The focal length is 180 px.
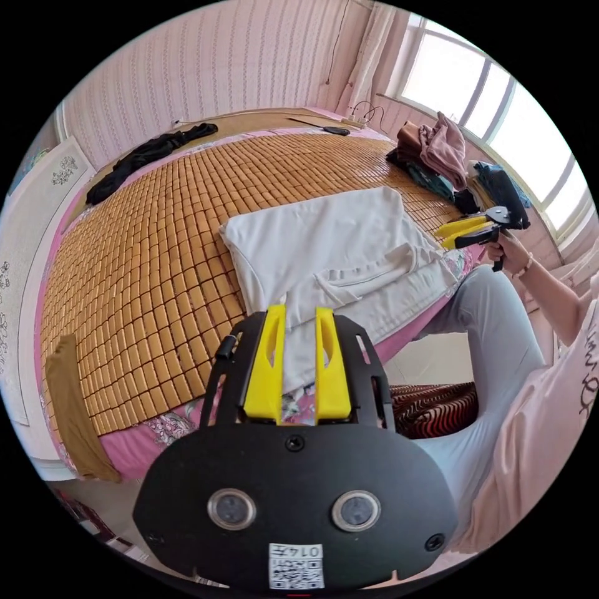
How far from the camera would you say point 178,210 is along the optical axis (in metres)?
0.306

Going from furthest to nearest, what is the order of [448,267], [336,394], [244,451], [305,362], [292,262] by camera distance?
1. [448,267]
2. [292,262]
3. [305,362]
4. [336,394]
5. [244,451]

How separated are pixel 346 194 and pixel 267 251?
242mm

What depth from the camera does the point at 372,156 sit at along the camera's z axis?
547mm

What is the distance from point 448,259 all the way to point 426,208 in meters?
0.213

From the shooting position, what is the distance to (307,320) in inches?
9.47

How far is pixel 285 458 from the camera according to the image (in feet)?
0.134

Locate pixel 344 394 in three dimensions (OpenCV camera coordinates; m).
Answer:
(0.017, 0.037, 0.066)

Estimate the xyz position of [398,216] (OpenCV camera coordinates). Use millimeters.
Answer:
(224, -206, 345)

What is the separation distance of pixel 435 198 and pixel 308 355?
2.450 ft

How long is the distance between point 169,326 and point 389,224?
0.463 m

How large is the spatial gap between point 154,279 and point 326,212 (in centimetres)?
34.6

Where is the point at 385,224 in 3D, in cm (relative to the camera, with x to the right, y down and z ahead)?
(18.4, -17.9, 34.0)

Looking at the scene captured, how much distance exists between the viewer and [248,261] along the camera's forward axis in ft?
0.822

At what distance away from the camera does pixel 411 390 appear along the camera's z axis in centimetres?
46.6

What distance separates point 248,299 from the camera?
9.41 inches

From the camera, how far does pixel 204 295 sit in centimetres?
24.2

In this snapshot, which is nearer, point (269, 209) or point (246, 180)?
point (269, 209)

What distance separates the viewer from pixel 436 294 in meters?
0.307

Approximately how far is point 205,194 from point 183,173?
0.658 ft

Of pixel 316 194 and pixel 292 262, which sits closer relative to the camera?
pixel 292 262

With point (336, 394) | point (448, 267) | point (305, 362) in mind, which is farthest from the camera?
point (448, 267)
